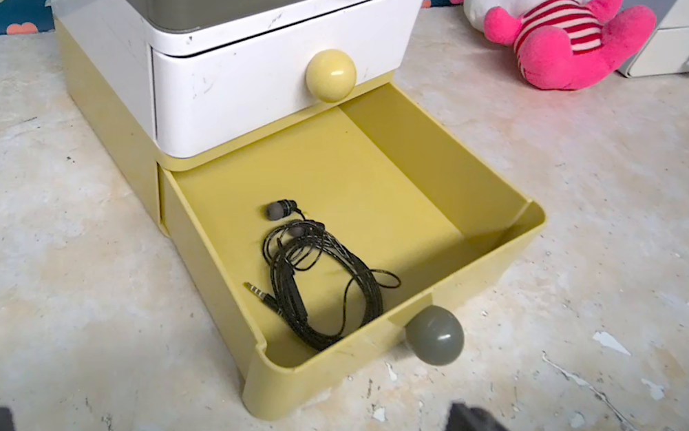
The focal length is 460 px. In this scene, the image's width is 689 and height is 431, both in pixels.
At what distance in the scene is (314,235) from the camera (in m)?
0.319

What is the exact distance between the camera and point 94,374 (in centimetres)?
23.3

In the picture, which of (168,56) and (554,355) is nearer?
(168,56)

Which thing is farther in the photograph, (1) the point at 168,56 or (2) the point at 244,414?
(2) the point at 244,414

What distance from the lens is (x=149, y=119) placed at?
0.779ft

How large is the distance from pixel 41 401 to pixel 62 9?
0.784 ft

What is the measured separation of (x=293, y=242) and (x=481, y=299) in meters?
0.128

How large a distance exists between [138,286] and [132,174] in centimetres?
7.5

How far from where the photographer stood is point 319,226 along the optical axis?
325mm

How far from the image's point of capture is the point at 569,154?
0.471 meters

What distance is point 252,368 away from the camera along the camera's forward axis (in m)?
0.215

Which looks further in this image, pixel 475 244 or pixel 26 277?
pixel 475 244

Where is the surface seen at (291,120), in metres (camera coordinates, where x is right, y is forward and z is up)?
(-0.036, 0.292, 0.057)

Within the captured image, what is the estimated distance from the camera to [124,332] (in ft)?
0.825

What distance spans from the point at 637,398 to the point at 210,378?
0.246m

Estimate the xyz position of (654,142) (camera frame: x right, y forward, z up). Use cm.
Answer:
(28.5, 51.7, 6.9)

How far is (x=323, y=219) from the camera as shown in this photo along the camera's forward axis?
0.341 m

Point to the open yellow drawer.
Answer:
(322, 383)
